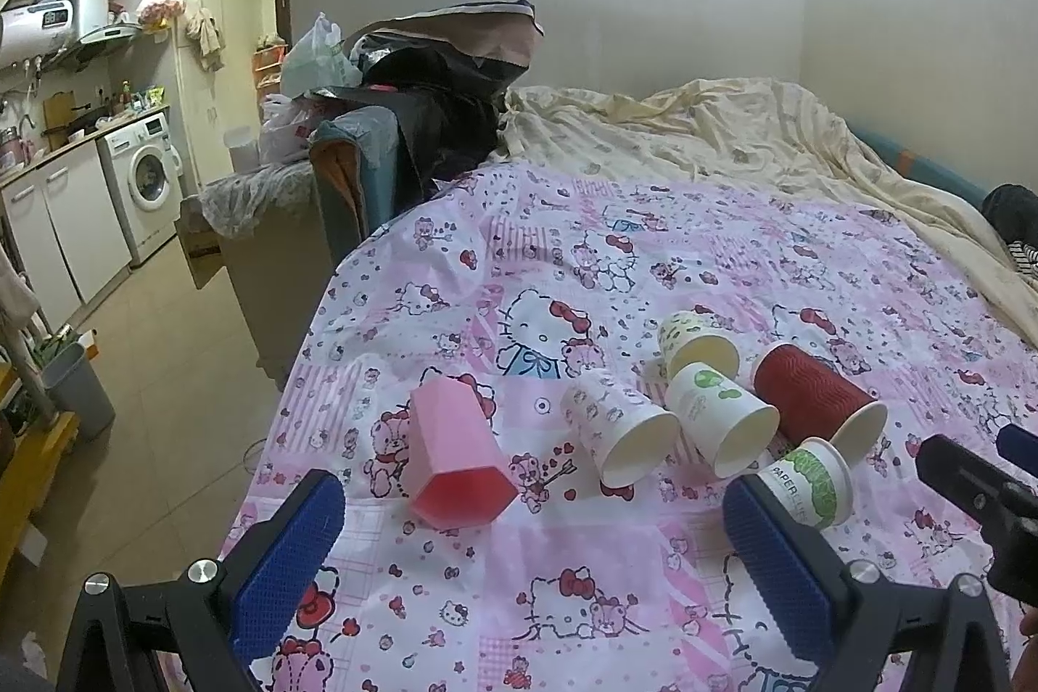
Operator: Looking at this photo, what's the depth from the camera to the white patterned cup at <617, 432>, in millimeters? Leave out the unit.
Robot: 285
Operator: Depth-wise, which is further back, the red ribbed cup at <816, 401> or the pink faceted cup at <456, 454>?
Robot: red ribbed cup
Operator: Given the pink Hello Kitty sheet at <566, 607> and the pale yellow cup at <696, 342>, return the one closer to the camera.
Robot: pink Hello Kitty sheet
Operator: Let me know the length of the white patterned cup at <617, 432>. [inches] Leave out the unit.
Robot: 3.5
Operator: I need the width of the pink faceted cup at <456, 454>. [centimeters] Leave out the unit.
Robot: 6.1
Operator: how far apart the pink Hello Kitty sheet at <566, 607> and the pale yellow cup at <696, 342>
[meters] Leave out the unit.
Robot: 0.239
